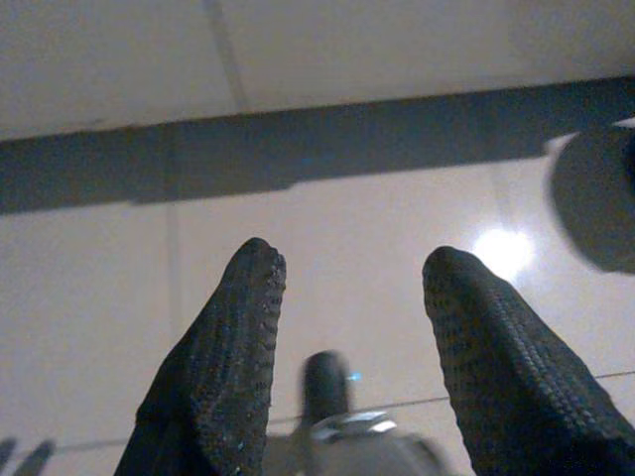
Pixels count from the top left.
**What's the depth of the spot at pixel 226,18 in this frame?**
about 0.474 meters

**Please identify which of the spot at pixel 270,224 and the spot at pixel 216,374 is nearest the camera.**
the spot at pixel 216,374

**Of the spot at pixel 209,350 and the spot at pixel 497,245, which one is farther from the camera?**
the spot at pixel 497,245

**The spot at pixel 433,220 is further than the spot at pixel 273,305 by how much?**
about 0.576 meters

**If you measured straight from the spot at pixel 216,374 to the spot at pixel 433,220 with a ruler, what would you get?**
about 0.635 meters

